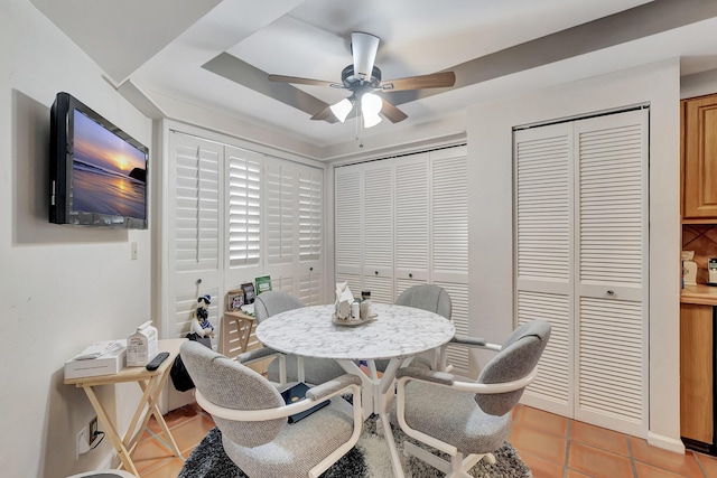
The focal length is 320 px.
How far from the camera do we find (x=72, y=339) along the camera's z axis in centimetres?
149

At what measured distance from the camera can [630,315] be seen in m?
2.10

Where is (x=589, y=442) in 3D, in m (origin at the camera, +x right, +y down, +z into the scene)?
(1.48, 1.31, 2.04)

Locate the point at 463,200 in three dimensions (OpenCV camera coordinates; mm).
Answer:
(970, -353, 2945)

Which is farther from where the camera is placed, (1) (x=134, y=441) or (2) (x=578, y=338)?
(2) (x=578, y=338)

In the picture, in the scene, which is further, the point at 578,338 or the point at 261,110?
the point at 261,110

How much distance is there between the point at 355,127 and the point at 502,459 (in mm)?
2893

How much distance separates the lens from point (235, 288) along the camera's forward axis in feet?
9.58

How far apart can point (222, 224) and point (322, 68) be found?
60.1 inches

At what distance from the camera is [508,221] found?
2.49m

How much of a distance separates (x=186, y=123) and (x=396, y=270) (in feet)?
7.62

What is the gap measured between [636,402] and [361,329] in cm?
190

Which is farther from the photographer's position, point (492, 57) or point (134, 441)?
point (492, 57)

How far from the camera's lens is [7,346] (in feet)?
3.70

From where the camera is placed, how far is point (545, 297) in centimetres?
240

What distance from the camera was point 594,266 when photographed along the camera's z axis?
2219 mm

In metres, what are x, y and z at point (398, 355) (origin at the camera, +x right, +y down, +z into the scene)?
(0.18, 0.51, 1.40)

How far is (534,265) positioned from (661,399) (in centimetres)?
105

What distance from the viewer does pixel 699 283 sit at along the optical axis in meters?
2.29

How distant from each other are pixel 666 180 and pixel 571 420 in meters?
1.73

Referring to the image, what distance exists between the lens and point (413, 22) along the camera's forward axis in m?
1.76
